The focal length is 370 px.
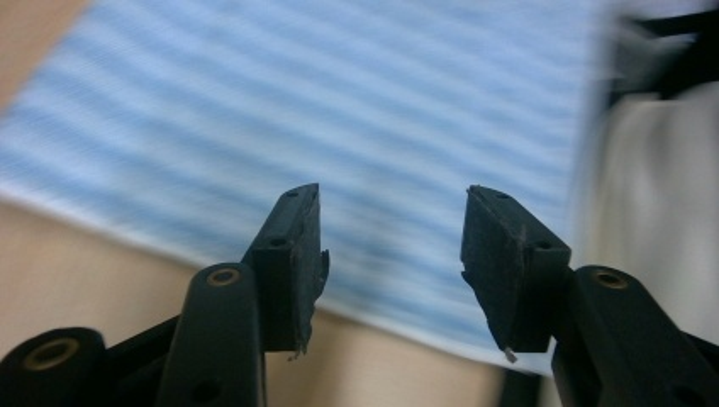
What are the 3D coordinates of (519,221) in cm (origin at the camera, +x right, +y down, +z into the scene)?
(3.6, 0.4, 8.3)

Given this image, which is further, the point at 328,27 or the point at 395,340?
the point at 328,27

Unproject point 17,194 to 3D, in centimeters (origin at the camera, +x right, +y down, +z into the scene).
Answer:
(-14.6, -0.4, 15.6)

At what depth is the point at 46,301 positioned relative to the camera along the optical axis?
0.147 m

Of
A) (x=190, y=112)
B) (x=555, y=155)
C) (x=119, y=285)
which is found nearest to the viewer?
(x=119, y=285)

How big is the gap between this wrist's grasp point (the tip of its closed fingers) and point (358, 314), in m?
0.067

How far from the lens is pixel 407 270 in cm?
17.4

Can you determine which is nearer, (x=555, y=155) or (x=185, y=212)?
(x=185, y=212)

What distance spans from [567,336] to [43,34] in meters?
0.245

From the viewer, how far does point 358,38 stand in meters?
0.207

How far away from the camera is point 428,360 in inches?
6.47

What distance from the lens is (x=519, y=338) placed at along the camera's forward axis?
0.078 metres

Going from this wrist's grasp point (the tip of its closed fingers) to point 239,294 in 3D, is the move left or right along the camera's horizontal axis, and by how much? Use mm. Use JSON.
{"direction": "left", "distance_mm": 31}

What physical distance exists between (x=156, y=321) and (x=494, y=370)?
5.85 inches

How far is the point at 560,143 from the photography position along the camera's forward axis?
0.691ft

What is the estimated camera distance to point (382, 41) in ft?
0.687

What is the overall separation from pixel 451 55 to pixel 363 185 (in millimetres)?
100

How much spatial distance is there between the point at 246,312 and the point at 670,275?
21.0 cm

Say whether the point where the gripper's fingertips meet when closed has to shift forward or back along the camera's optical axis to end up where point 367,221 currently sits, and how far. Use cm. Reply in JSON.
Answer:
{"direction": "forward", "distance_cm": 6.4}

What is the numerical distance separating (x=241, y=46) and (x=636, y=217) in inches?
9.04

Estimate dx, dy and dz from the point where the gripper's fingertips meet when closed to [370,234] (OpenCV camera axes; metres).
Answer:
(-0.004, 0.007, 0.063)

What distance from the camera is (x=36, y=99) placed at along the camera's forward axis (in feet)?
0.551

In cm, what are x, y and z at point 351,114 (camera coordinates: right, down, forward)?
(-0.4, -4.7, 19.3)

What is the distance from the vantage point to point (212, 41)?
0.191 m

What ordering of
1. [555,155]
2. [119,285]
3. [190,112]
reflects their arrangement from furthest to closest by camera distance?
[555,155] → [190,112] → [119,285]

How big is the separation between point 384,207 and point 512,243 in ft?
0.346
